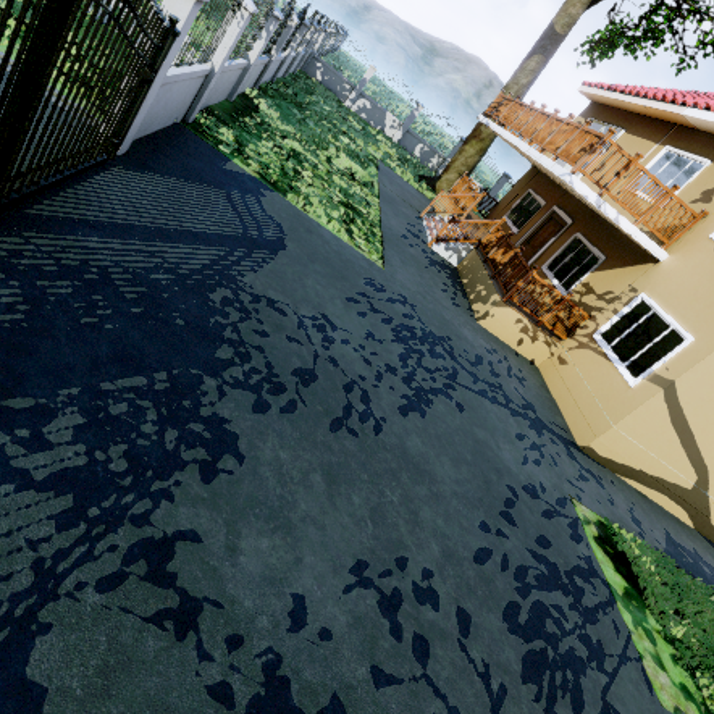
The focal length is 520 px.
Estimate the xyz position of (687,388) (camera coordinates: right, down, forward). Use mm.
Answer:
(5972, 488, 10109)

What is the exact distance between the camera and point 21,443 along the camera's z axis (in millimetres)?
3445

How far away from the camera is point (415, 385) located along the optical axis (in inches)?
321

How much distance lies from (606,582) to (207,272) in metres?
6.79

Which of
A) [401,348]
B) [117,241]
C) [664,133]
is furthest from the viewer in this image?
[664,133]

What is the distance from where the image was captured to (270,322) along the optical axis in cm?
663

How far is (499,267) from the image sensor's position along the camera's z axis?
1355 centimetres

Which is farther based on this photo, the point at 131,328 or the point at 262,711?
the point at 131,328

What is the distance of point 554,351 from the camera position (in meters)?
13.2

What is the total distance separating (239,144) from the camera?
10744 mm

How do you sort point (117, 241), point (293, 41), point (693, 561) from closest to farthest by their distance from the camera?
point (117, 241) < point (693, 561) < point (293, 41)

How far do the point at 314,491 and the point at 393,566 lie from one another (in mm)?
990

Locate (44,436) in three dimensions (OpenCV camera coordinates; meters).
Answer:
(-2.23, 0.55, 3.58)

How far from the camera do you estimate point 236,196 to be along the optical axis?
8.80 m

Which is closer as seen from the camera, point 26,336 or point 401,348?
point 26,336

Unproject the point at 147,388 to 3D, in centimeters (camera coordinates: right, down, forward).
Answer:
(-187, 26, 451)

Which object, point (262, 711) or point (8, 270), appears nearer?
point (262, 711)

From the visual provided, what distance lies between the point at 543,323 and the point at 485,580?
8.32 metres

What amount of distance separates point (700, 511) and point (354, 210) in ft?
32.9

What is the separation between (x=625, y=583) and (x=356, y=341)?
5.12 metres

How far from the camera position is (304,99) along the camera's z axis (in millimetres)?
20410

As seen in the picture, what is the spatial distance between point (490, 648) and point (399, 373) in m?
3.77

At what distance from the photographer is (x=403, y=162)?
24.0m
